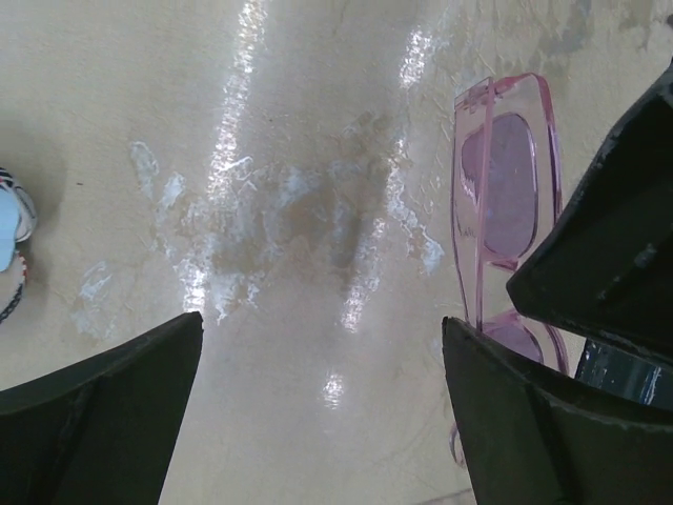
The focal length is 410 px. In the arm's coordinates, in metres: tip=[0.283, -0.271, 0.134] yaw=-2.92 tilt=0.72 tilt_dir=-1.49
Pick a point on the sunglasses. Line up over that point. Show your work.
Sunglasses: at (507, 187)
Spot straight below the gripper: (306, 269)
Offset right in the picture ≈ 0.062 m
Offset up in the picture ≈ 0.049 m
Picture right, in the arm's axes = (cos(yaw), sin(yaw)) = (cos(-2.92), sin(-2.92)) = (-0.976, -0.220)
Picture up, in the arm's axes = (-sin(yaw), cos(yaw)) = (0.220, -0.976)
Move = offset right · picture right + offset up · picture up = 0.062 · (-0.976, -0.220) + 0.049 · (0.220, -0.976) = (-0.050, -0.061) m
Goal = tip + move = (0.283, -0.271) + (-0.050, -0.061) = (0.233, -0.332) m
Length of the move = √((-0.050)² + (-0.061)²) = 0.079 m
Lined up to begin with (within 0.02 m)? 0.079 ≥ 0.02, so no
